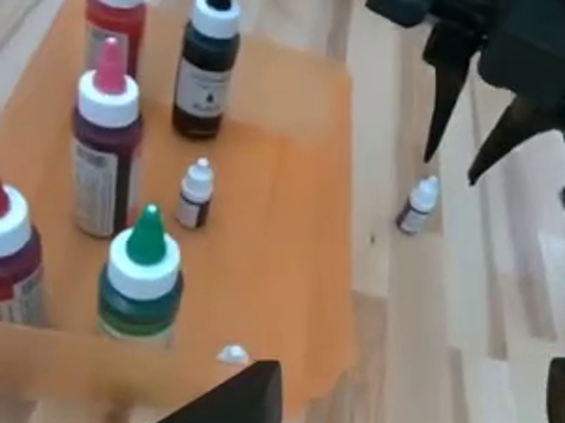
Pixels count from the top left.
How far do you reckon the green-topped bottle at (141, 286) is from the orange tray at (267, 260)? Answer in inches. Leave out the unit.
6.1
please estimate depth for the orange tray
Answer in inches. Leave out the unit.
15.4
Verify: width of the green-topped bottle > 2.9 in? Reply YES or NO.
NO
